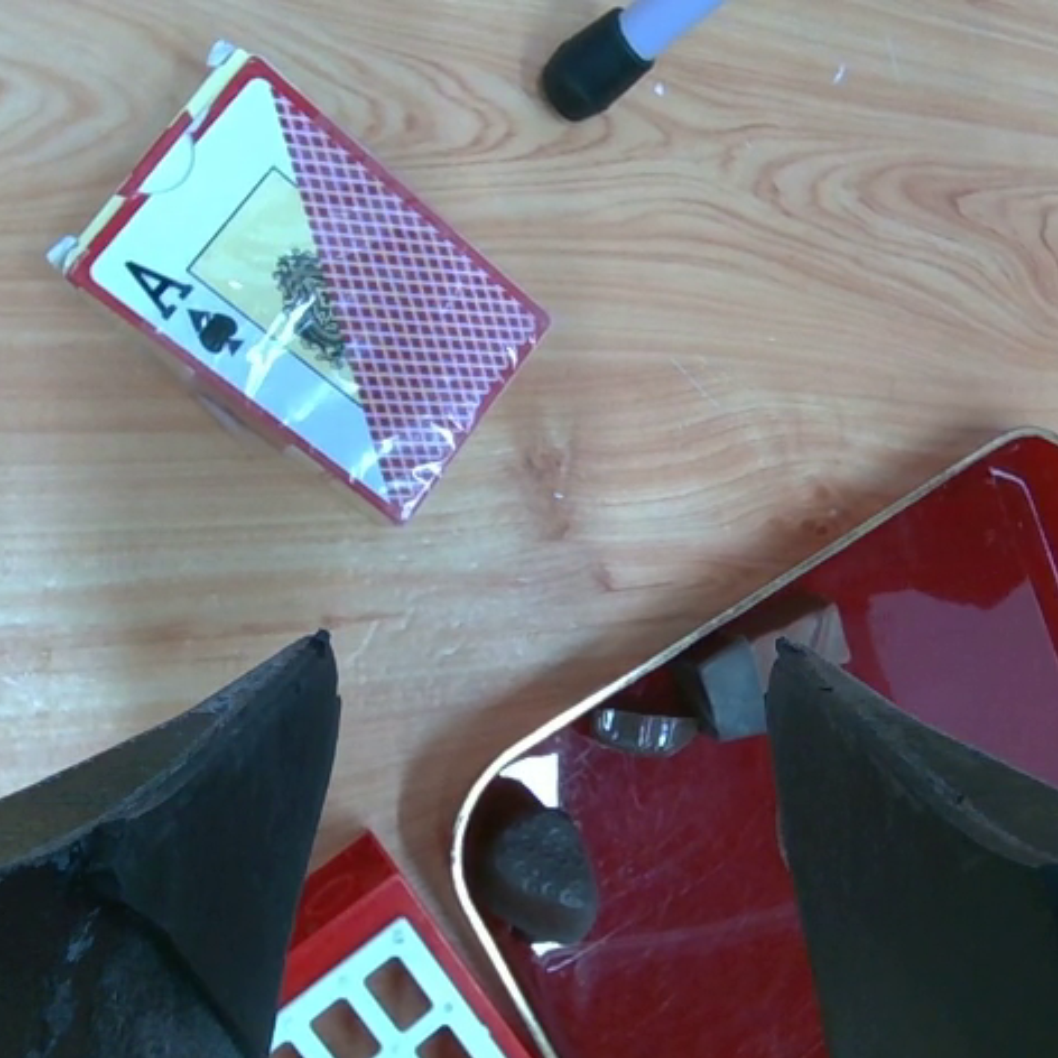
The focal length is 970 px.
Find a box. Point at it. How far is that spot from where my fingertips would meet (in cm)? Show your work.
Where the fingertips would meet: at (550, 660), depth ≈ 14.9 cm
Box: at (335, 319), depth ≈ 22.1 cm
Forward = object depth - fingertip depth = 22.1 - 14.9 = 7.2 cm
Right of the fingertips ≈ -5.0 cm
Down from the fingertips ≈ -6.9 cm
Straight-line distance = √(forward² + right² + down²) = √(7.2² + (-5.0)² + (-6.9)²) = 11.2 cm
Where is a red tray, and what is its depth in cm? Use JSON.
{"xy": [973, 588], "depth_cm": 31.9}
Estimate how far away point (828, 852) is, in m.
0.116
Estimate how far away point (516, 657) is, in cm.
26.3
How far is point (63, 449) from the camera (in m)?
0.219
